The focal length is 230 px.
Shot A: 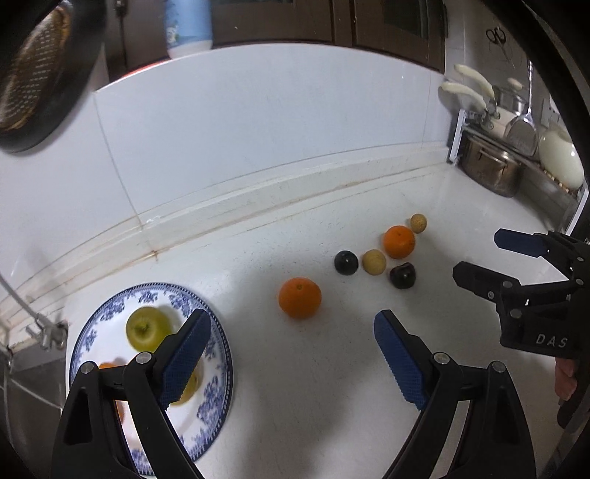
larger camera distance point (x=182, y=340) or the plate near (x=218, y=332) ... the plate near (x=218, y=332)
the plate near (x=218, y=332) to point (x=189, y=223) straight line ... 17.3 cm
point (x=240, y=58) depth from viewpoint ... 19.7 cm
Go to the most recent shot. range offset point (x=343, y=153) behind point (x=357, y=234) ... 5.9 cm
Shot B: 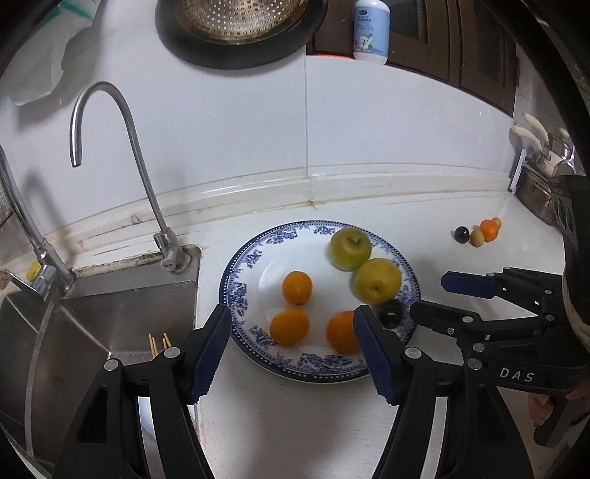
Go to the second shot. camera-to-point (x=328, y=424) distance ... 14.2 cm
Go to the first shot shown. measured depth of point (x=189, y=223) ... 29.9 cm
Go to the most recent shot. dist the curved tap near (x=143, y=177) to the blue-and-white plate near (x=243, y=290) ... 17.6 cm
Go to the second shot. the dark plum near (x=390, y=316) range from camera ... 19.0 cm
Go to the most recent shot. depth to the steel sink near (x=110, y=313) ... 28.9 cm
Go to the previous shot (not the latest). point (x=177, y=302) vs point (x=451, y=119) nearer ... point (x=177, y=302)
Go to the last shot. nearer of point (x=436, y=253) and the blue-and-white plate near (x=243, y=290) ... the blue-and-white plate near (x=243, y=290)
